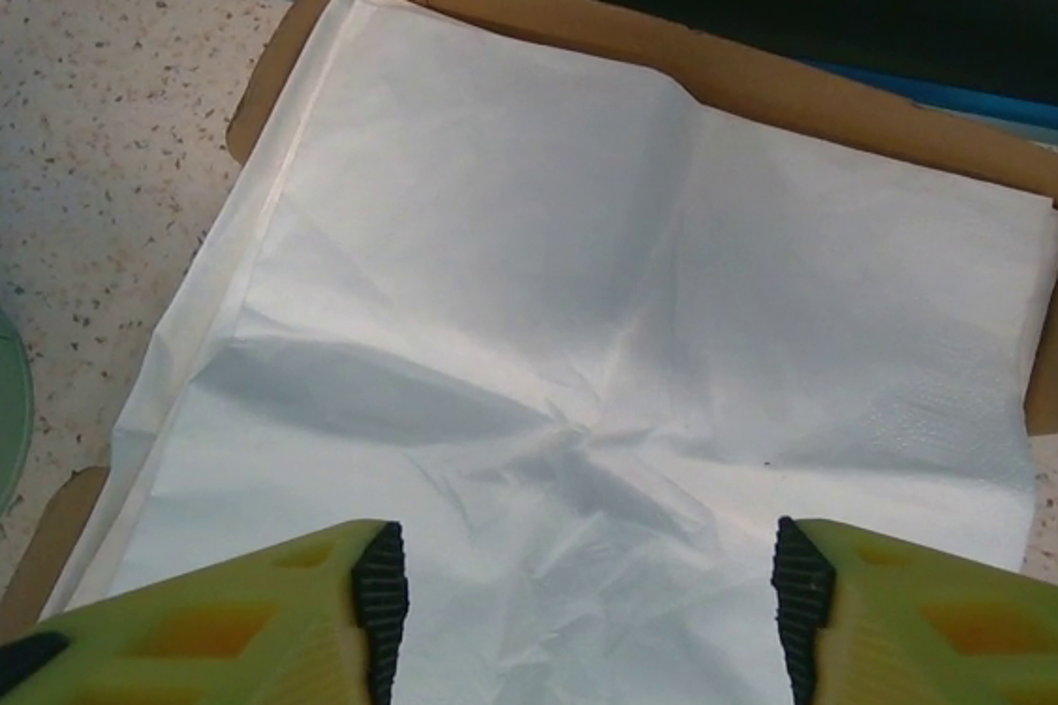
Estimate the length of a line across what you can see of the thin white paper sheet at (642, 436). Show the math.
Real span ≈ 20.6 cm
Edge pixels: (183, 288), (1020, 559)
Apparent span = √((1020 - 183)² + (559 - 288)²) = 880 px
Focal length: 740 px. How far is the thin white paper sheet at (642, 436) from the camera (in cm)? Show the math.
Depth = focal length · real span / apparent span = 740 · 20.6 / 880 = 17.3 cm
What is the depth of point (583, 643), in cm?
16.1
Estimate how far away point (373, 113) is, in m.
0.193
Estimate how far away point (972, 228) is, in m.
0.188
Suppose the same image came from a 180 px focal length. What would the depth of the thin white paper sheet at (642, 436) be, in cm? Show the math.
Depth = focal length · real span / apparent span = 180 · 20.6 / 880 = 4.2 cm
